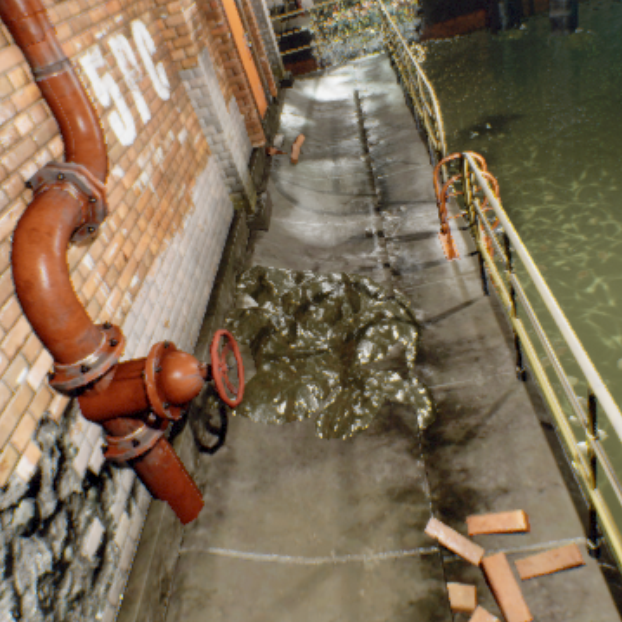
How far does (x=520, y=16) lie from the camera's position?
15.6 m

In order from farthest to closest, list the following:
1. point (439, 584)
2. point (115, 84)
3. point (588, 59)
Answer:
point (588, 59)
point (115, 84)
point (439, 584)

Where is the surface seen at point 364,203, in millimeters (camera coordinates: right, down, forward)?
(633, -1280, 6356)

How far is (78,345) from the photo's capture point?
2.47 meters

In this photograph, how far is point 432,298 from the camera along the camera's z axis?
16.0 ft

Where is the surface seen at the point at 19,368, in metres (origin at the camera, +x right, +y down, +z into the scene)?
(-1.19, 0.22, 2.33)

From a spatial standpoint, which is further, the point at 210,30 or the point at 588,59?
the point at 588,59

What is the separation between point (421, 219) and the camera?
5.96 m

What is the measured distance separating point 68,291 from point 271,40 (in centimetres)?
866

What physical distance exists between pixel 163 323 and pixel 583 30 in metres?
17.4

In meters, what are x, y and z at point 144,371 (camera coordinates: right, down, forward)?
(-0.74, 0.26, 2.55)

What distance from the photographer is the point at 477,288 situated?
15.8 feet

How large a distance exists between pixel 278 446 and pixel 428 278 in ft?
7.37

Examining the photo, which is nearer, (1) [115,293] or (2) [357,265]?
(1) [115,293]

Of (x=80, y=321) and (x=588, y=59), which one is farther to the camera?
(x=588, y=59)

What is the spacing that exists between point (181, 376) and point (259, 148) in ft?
16.9

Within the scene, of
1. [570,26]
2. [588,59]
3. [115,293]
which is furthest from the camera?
[588,59]

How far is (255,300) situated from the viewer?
487 centimetres

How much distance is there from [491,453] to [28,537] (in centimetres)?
258

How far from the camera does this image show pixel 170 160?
4326mm

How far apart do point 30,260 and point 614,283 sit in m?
12.3

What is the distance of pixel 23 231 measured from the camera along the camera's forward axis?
7.71 ft

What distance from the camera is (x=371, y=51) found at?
648 inches
